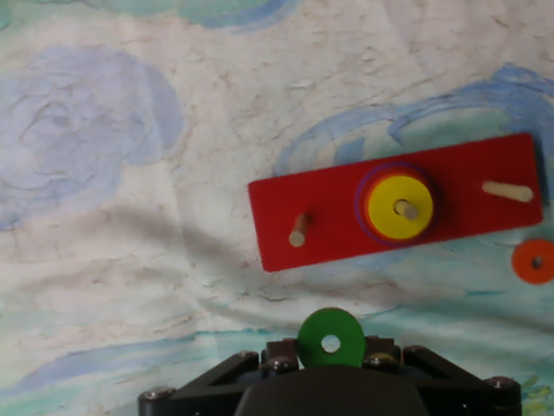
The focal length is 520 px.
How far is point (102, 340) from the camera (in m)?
0.339
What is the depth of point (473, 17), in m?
0.328
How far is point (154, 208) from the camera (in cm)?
33.3
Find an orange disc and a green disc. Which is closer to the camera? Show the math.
Orange disc: at (537, 254), depth ≈ 33.7 cm
Green disc: at (331, 322), depth ≈ 16.8 cm
Comparison: 16.8 < 33.7
Closer: green disc
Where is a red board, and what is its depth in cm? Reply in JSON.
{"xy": [316, 192], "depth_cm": 32.6}
